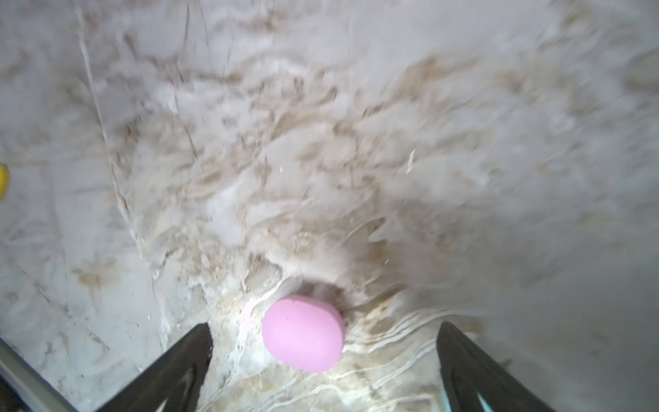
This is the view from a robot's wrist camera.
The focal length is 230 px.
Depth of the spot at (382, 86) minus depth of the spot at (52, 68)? Approximately -9.6 cm.
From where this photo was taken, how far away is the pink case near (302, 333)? Roughly 16.6 cm.
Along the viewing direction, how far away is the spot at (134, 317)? About 21.7 cm from the camera.
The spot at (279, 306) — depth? Its depth is about 17.6 cm.
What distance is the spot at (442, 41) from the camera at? 19.5 cm, roughly.
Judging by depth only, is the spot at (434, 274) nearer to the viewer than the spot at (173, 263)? yep
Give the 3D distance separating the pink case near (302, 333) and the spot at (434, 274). ~10.4 cm
